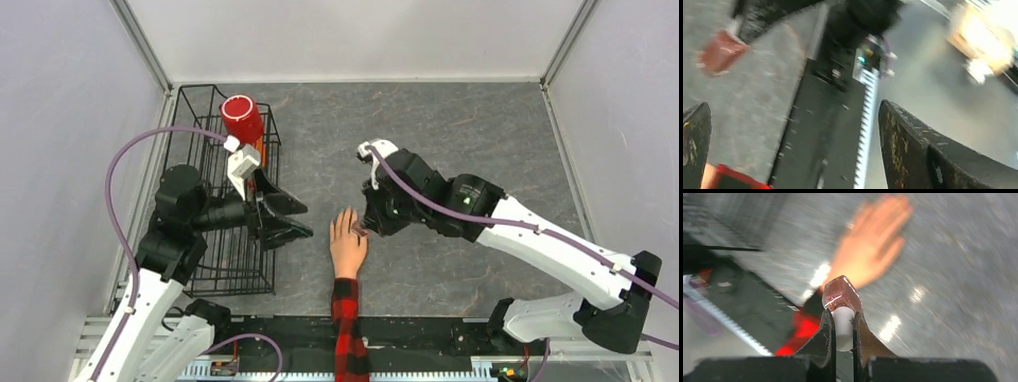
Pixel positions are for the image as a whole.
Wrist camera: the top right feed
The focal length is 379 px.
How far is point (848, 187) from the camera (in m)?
0.501
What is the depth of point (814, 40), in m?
0.621
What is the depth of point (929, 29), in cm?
80.7
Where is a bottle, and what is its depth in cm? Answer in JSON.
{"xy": [721, 52], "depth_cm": 25.8}
